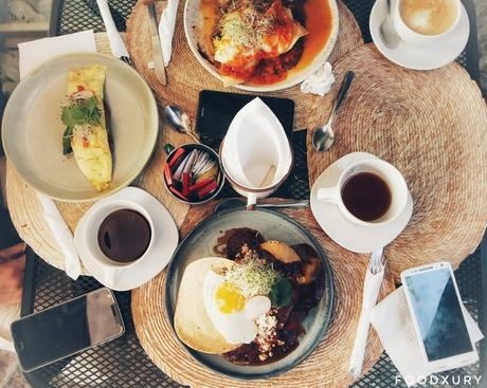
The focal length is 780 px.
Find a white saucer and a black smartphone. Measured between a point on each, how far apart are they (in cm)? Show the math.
White saucer: pixel (156, 247), depth ~ 105.0 cm
Black smartphone: pixel (67, 329), depth ~ 108.0 cm
Gap in the image plane ~ 17.1 cm
Depth gap = 108.0 - 105.0 = 3.0 cm
Total distance = sqrt(gap in the image plane**2 + depth gap**2) = sqrt(17.1**2 + 3.0**2) = 17.4 cm
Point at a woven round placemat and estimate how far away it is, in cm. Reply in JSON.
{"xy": [76, 210], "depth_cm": 107.4}
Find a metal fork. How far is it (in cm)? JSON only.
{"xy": [366, 309], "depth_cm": 105.0}
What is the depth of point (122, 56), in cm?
109.4
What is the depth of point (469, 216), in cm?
107.6
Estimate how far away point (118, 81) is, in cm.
109.0
